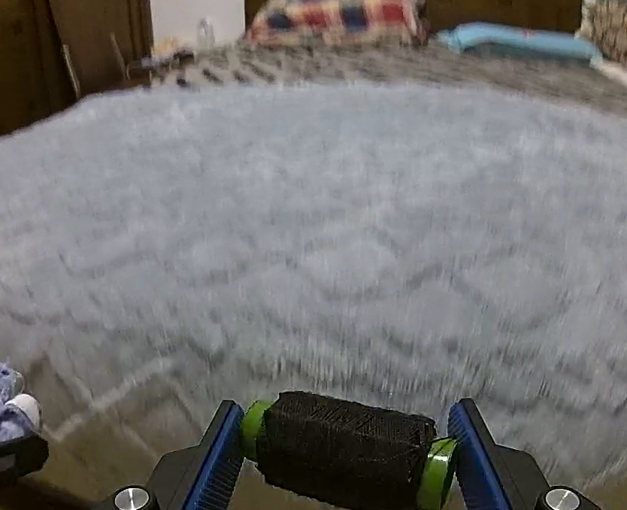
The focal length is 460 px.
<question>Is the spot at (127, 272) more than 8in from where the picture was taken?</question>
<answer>Yep</answer>
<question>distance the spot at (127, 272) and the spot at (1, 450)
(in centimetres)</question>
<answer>16.8cm</answer>
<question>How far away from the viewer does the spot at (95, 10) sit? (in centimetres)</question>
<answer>162.9cm</answer>
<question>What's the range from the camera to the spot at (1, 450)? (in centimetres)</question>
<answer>15.1cm</answer>
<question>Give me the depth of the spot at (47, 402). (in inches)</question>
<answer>10.4in</answer>
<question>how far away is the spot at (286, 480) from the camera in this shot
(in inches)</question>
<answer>4.4in</answer>
